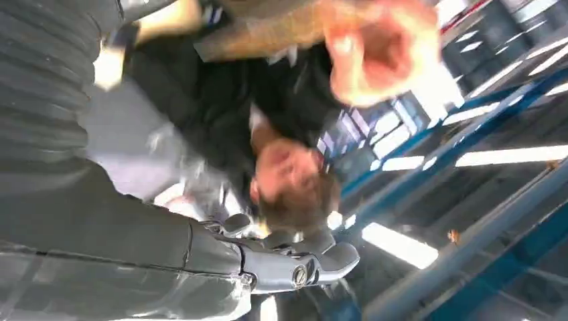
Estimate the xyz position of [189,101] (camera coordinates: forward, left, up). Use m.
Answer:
(0.630, 0.206, 0.133)

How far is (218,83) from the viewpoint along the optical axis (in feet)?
2.132

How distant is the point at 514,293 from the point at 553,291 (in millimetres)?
209

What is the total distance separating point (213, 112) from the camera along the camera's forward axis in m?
0.659

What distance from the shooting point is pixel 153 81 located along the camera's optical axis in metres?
0.600

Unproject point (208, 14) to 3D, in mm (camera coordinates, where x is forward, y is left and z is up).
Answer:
(651, 171, 335)

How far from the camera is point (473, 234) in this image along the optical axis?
2.415 metres

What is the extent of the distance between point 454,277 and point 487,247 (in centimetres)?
38.8

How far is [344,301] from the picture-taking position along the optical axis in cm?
209.9

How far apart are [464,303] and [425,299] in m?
0.300

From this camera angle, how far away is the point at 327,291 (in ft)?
7.396

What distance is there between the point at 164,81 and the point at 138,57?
0.219ft

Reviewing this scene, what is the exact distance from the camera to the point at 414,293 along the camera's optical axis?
230.5 cm

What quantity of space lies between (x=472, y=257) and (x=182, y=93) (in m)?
2.712

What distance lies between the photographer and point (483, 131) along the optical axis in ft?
13.560

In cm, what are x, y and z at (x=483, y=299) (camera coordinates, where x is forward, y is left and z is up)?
(210.0, -145.7, -100.9)

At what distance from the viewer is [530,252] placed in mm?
2158
